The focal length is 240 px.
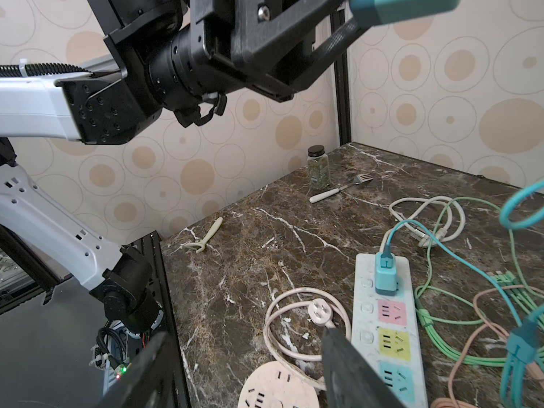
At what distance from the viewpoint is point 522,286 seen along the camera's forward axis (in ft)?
1.230

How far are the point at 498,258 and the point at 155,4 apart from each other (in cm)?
56.0

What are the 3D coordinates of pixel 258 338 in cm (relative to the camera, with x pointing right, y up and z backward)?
(-2.4, -20.4, -39.6)

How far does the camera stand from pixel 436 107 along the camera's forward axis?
645 millimetres

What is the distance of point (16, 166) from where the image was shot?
11.93 inches

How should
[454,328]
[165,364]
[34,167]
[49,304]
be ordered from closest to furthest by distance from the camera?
[165,364] < [454,328] < [34,167] < [49,304]

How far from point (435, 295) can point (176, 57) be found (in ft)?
1.490

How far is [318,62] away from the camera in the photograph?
6.71 inches

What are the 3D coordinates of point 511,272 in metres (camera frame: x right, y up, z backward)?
(0.357, -0.096, -0.405)

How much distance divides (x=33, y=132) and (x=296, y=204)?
21.25 inches

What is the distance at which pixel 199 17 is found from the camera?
5.41 inches

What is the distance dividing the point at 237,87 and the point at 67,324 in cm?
62.1

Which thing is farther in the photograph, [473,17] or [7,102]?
[473,17]

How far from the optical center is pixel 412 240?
1.604ft

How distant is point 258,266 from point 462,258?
35.4 centimetres

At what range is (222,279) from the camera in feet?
1.676

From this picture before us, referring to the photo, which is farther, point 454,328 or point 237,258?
point 237,258

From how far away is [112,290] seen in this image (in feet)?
1.177

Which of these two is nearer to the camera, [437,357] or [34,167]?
[437,357]

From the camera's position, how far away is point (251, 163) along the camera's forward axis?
795mm

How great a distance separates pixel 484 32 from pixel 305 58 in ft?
1.837

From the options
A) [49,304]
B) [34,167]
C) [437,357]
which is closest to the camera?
[437,357]

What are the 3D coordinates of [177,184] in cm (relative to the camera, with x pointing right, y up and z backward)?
(-28.0, 5.4, -69.7)
